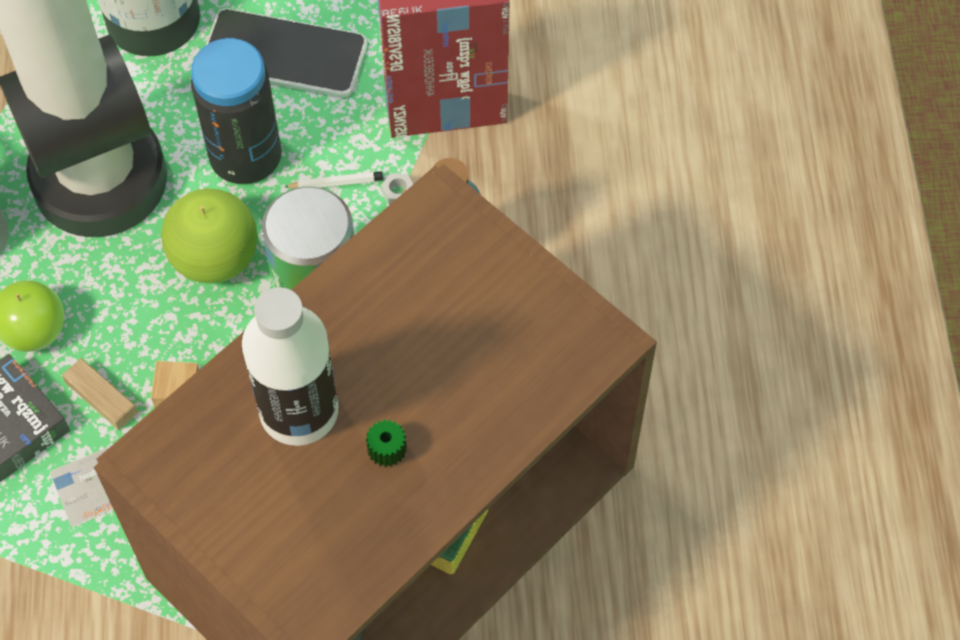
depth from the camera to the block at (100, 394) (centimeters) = 155
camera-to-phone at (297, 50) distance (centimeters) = 172
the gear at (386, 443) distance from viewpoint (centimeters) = 128
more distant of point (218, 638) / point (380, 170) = point (380, 170)
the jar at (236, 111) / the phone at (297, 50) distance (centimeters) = 18
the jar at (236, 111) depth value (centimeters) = 156
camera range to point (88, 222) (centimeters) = 162
